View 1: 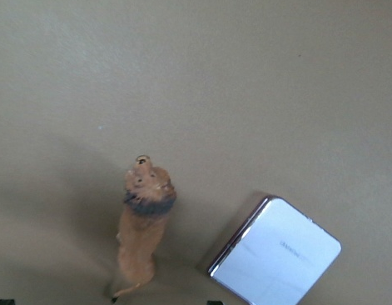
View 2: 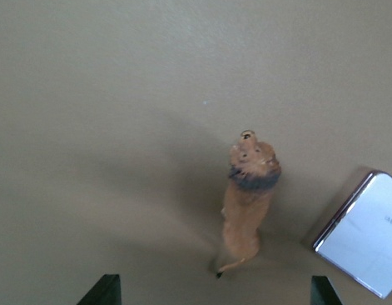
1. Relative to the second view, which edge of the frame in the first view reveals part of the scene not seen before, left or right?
right
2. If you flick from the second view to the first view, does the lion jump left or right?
left
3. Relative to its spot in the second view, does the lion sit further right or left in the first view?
left
